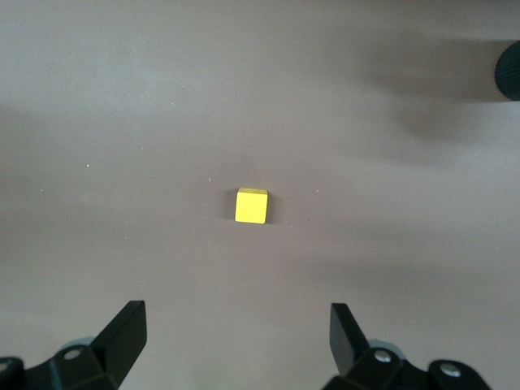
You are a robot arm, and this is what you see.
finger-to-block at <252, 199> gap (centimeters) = 35.5
